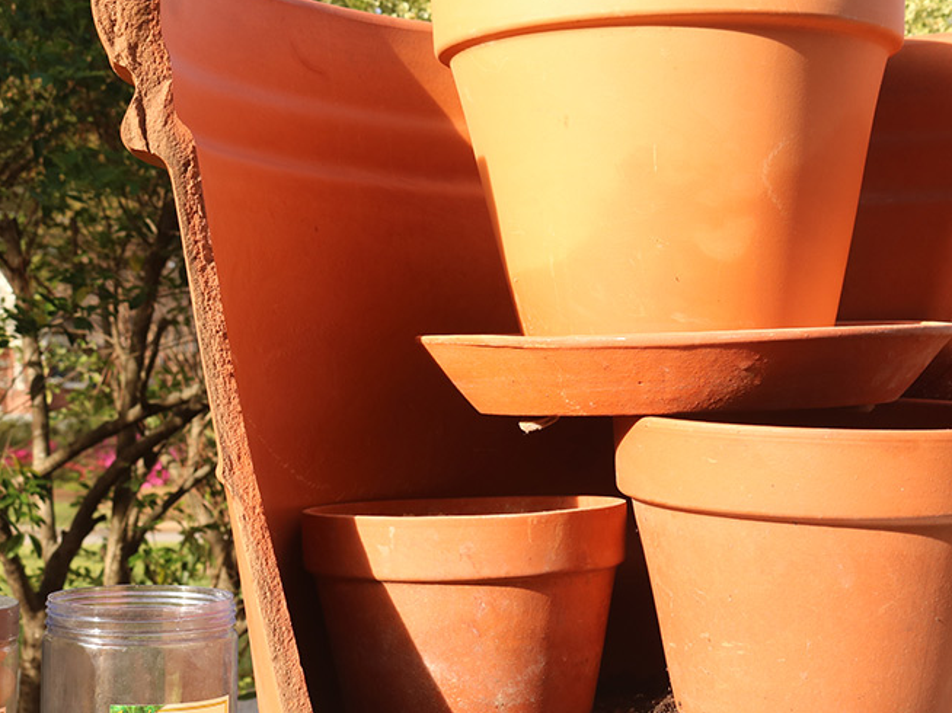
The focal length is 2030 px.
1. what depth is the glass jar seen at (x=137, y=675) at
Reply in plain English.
From the look of it, the glass jar seen at (x=137, y=675) is 904 mm from the camera.
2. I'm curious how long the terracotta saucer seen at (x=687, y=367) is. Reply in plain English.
The object referred to as the terracotta saucer seen at (x=687, y=367) is roughly 221 mm long.
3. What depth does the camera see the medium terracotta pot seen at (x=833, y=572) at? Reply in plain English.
From the lens, the medium terracotta pot seen at (x=833, y=572) is about 875 mm away.
